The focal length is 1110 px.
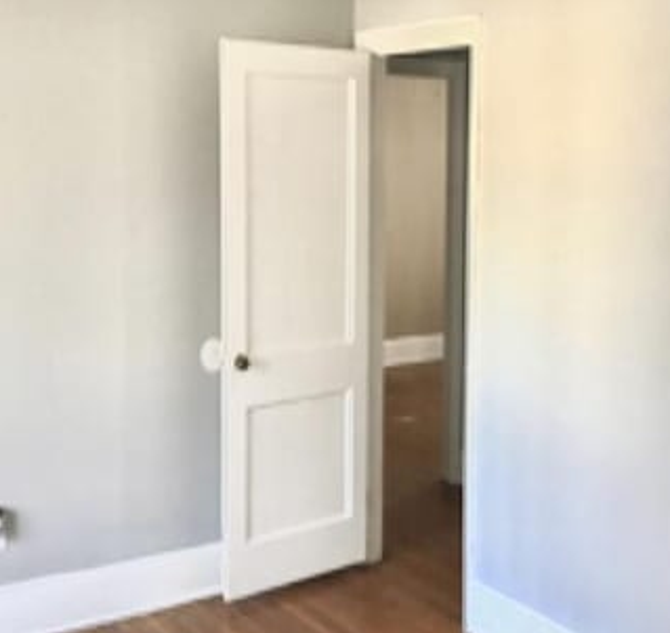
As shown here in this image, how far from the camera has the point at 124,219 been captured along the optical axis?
157 inches

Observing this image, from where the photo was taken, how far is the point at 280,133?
4085mm

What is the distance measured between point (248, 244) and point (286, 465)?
2.87 feet

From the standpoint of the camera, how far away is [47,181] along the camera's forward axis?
3803 millimetres

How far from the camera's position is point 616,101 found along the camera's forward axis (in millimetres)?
3211

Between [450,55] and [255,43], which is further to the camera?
[450,55]

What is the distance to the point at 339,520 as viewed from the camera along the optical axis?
4.46 metres

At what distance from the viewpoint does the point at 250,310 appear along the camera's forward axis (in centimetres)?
411

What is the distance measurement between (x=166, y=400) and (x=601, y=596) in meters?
1.72

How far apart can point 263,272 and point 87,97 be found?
2.87ft

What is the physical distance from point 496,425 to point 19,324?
1652 millimetres

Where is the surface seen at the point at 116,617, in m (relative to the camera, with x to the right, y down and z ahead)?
(-0.79, 1.09, 4.09)

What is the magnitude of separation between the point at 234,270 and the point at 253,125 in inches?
20.8

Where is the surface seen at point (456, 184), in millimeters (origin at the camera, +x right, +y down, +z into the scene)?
(609, -661, 5486)

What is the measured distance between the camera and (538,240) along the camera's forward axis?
11.6ft

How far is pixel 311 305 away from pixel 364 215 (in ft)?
1.40

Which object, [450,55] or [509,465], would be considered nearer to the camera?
[509,465]

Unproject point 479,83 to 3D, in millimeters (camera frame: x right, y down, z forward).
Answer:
(490, -788, 3702)

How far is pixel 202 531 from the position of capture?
4303 millimetres

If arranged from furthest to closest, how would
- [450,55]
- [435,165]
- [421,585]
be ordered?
[435,165] > [450,55] > [421,585]

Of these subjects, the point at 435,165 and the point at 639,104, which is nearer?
the point at 639,104

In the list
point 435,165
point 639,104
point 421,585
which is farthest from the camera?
point 435,165

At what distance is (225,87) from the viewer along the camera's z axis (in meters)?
3.91
